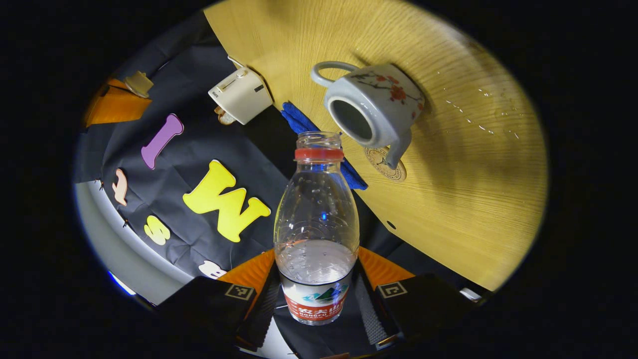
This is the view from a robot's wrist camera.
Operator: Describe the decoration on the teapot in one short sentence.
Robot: It has a pattern of red blossoms on dark branches.
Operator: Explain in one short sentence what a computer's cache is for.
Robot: A cache keeps frequently used data close at hand so it can be accessed faster.
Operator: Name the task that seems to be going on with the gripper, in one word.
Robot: Grasping
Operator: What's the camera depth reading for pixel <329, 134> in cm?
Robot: 9.2
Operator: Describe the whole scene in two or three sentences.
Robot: A clear plastic bottle stands between the orange-and-black jaws of a gripper, seen through a round wide-angle view. Behind it, a pale ceramic teapot without a lid is on a light wooden surface. Colourful letter shapes and a small white object lie on or near a black covering to the left.
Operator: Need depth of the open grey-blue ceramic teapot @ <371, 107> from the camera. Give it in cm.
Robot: 7.2
